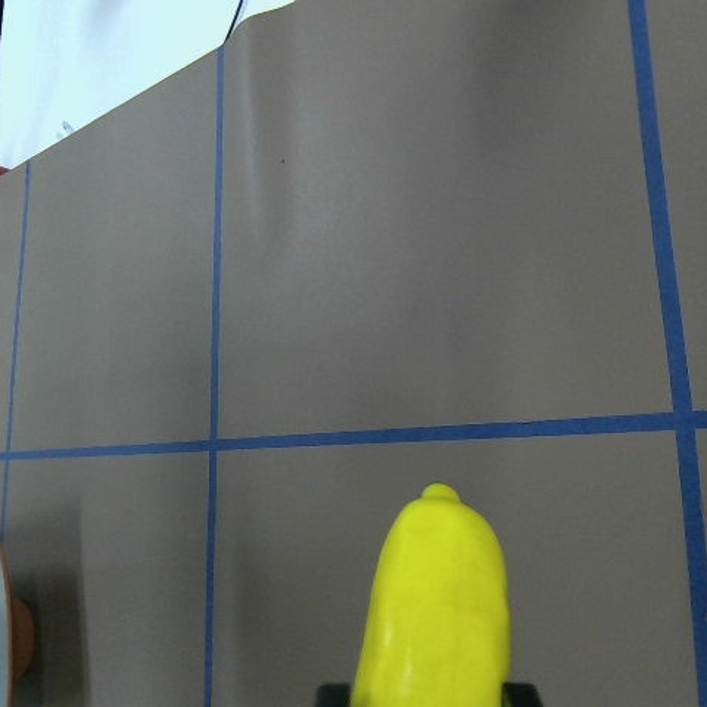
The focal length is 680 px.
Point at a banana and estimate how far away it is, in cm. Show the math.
Location: (436, 637)
Opposite edges: (373, 590), (508, 616)
Apparent span = √((508 - 373)² + (616 - 590)²) = 137 px
Real span ≈ 3.6 cm
Distance = focal length · real span / apparent span = 680 · 3.6 / 137 = 17.9 cm
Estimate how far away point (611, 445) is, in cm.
40.0
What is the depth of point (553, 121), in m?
0.45
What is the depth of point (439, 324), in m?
0.48
